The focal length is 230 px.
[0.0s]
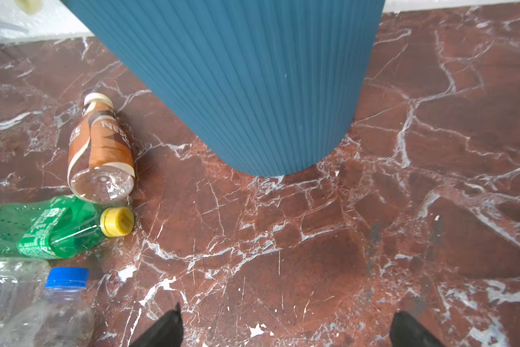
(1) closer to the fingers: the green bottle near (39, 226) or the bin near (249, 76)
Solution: The bin.
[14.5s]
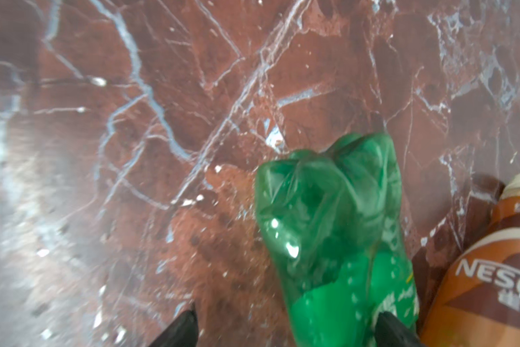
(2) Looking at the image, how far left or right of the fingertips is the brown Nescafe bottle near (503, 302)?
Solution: Right 4.4in.
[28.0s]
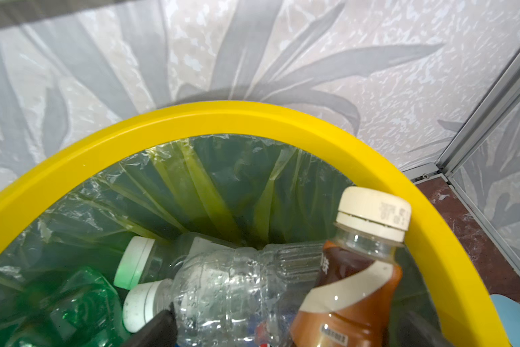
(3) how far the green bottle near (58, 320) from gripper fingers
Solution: 5.4in.
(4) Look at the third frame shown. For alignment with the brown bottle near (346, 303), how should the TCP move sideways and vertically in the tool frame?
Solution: Right 1.1in / up 0.2in.
